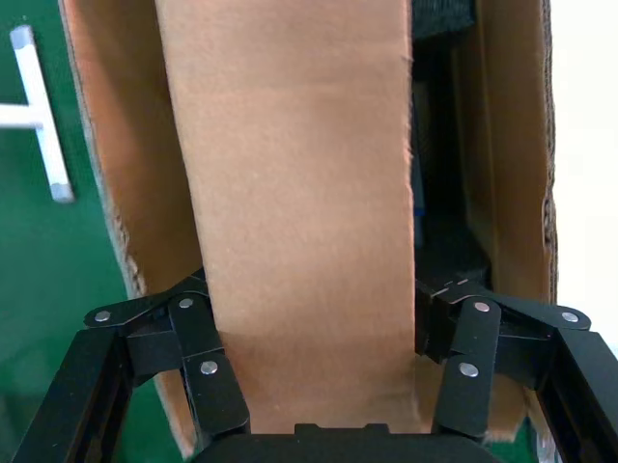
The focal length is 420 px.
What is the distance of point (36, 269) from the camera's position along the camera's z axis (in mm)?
1360

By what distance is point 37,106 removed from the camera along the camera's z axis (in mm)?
1168

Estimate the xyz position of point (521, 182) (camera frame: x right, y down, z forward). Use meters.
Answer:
(0.140, -0.032, 0.286)

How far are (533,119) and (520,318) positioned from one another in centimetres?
17.6

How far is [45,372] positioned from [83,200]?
0.74 metres

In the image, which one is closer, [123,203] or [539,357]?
[539,357]

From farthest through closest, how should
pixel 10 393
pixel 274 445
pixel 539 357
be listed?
1. pixel 10 393
2. pixel 539 357
3. pixel 274 445

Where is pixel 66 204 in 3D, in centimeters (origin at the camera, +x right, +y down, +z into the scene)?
(-75.7, -8.6, 126.2)

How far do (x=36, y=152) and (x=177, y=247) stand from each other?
3.727ft

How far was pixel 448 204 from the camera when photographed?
533mm

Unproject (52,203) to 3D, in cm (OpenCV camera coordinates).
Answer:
(-80.5, -9.0, 126.9)

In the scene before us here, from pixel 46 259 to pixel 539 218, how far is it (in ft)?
4.87

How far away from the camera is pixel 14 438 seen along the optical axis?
64.53 inches

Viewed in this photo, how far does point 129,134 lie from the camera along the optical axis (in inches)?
12.46

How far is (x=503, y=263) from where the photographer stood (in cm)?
35.9

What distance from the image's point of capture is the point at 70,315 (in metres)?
1.40

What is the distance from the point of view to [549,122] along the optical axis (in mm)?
232

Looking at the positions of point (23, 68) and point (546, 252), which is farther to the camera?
point (23, 68)

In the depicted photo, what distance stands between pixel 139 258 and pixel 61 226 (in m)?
1.18

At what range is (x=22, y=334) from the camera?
1.46 meters

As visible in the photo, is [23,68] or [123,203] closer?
[123,203]

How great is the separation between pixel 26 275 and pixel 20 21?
0.80 metres

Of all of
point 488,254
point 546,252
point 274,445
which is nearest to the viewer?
point 274,445
